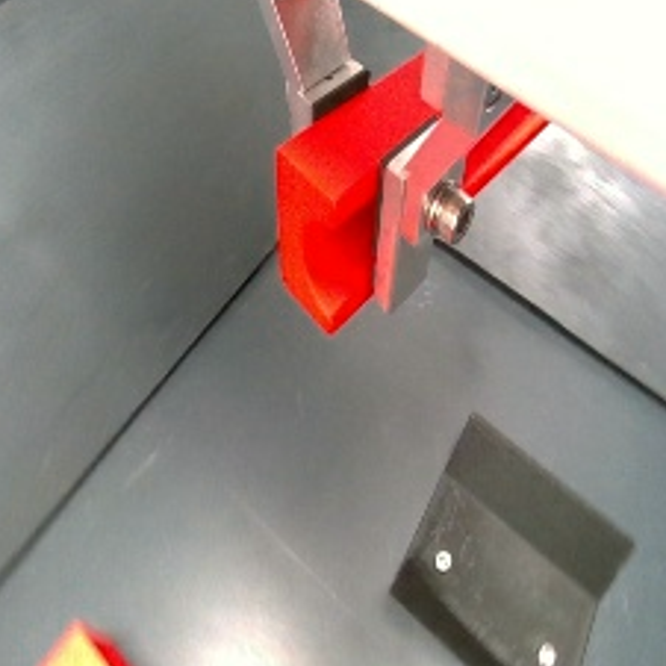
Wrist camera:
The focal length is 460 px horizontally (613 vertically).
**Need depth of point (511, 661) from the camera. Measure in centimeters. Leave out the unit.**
24.5

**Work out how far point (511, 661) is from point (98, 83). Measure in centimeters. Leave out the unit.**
38.0

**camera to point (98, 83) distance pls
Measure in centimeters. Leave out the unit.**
32.4

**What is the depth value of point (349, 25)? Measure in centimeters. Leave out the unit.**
45.3

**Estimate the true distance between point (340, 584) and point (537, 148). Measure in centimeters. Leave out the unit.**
31.2

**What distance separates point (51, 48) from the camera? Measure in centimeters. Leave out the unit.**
30.6

